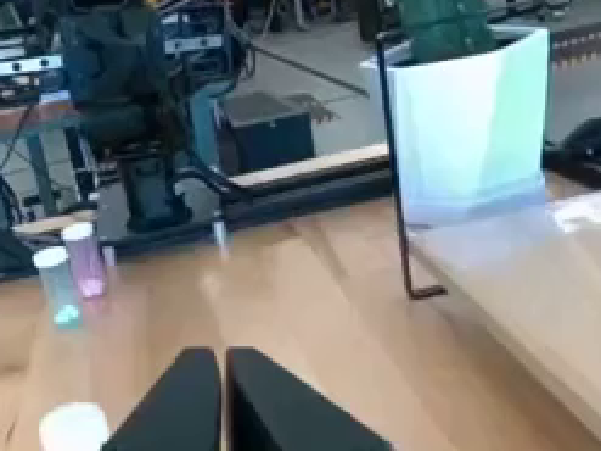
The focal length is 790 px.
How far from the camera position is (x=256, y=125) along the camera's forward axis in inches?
76.44

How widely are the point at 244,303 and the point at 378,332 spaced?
0.116m

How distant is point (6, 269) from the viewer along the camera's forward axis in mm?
736

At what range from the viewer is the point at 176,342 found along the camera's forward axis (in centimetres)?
55.6

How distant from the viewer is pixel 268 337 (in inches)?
21.29

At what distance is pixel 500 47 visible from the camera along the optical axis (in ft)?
2.292

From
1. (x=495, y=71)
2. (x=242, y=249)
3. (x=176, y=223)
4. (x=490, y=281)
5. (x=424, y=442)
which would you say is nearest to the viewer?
(x=424, y=442)

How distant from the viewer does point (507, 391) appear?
44.4cm

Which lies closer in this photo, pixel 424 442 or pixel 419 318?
pixel 424 442

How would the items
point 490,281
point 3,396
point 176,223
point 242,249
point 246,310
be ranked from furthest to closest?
1. point 176,223
2. point 242,249
3. point 246,310
4. point 3,396
5. point 490,281

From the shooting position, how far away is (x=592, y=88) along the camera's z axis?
3.975 m

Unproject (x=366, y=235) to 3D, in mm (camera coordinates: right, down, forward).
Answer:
(53, 9, 698)

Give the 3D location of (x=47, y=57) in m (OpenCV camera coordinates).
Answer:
(-0.199, -0.133, 0.598)

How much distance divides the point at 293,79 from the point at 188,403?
3540 millimetres

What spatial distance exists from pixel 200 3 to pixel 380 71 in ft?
0.526

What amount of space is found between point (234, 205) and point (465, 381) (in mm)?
381

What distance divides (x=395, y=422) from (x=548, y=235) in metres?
0.169

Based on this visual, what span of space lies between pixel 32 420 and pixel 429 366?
24.6cm

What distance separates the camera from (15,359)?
0.566 m

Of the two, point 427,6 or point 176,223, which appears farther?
point 176,223

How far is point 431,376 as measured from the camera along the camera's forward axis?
467mm

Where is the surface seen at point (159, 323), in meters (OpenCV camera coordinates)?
(-0.108, 0.074, 0.591)

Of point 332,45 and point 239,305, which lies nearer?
point 239,305
